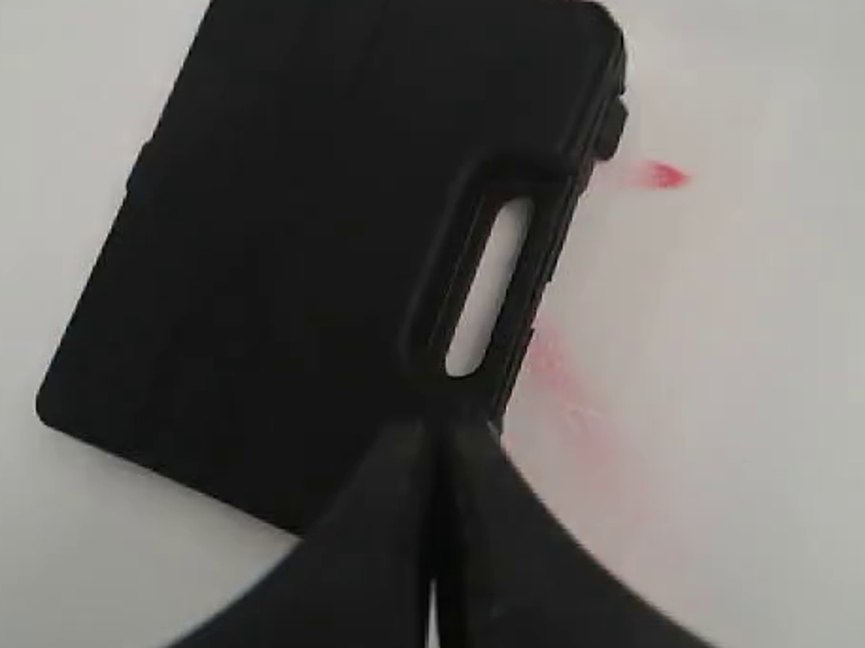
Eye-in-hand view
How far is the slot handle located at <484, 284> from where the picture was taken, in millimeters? 462
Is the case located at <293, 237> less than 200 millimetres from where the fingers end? No.
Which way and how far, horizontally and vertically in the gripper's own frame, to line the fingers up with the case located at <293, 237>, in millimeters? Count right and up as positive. (-59, -63)
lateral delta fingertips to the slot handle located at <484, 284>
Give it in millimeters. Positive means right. 33
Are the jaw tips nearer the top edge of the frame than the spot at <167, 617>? Yes.
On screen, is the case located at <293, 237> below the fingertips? No.
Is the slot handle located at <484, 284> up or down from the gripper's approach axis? down
